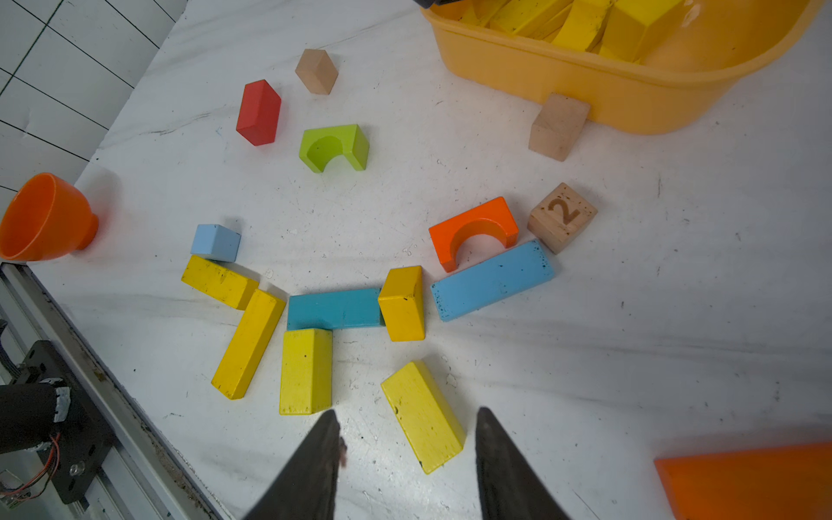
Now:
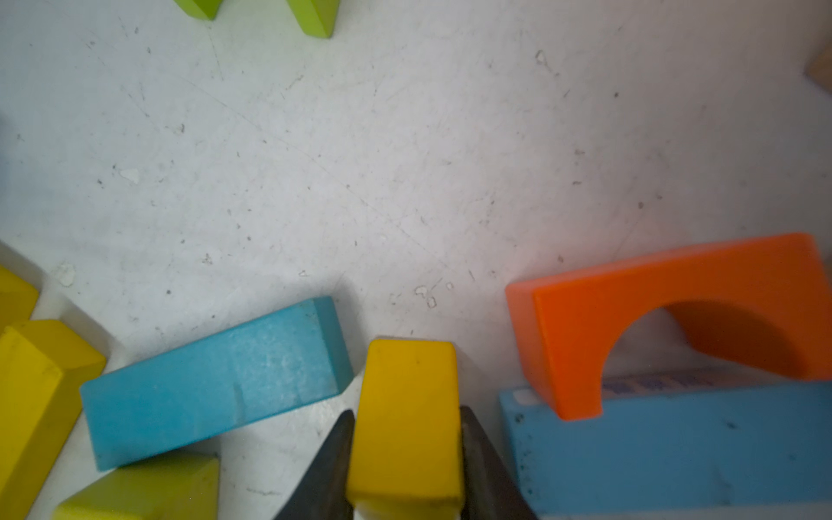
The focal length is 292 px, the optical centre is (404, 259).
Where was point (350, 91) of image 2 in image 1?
[373, 186]
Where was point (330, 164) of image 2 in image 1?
[368, 212]
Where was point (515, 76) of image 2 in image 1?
[431, 169]
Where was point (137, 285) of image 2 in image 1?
[297, 271]
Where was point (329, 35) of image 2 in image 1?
[364, 169]
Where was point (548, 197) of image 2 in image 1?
[447, 207]
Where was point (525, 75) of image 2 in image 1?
[434, 168]
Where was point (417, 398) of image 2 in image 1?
[403, 279]
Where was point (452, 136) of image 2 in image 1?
[410, 193]
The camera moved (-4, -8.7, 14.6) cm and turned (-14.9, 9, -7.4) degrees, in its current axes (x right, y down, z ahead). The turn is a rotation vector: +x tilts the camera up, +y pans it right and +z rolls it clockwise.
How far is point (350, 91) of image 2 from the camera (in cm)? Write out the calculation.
Same point in image 1: (373, 186)
Lens distortion: small, but non-square pixels can throw off triangulation
Depth by eye ≈ 10.7 cm
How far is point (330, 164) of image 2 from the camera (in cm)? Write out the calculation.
Same point in image 1: (368, 212)
Lens distortion: small
Corrected for the turn = (368, 212) rotated by (14.9, -9, 7.4) degrees = (327, 118)
Disparity in y = 118 - 164 = -46 px
Pixels from centre = 118 - 259 = -141 px
Depth = (focal length * move down - pixels from centre * move ahead) / disparity = (292 * (-8.7) - (-141) * 14.6) / (-46) = (-2540.4 - (-2058.6)) / (-46) = -481.8 / (-46) = 10.5 cm
